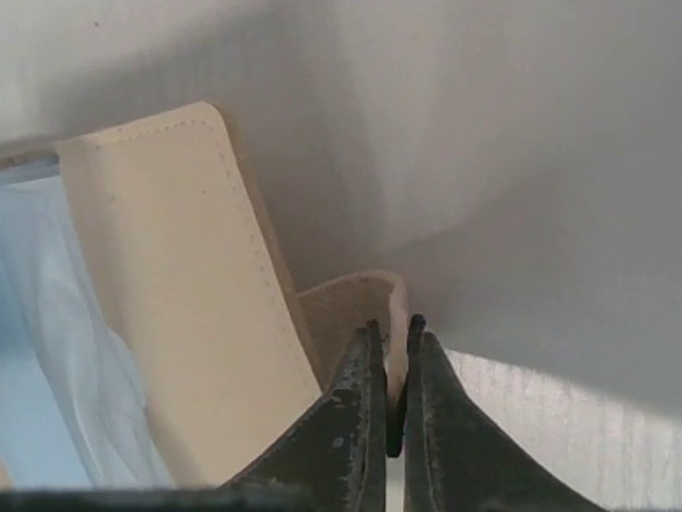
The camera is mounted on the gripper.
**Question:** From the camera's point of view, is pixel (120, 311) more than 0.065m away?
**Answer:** yes

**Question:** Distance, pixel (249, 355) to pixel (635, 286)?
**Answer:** approx. 0.074m

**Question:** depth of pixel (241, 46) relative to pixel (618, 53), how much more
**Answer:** approx. 0.038m

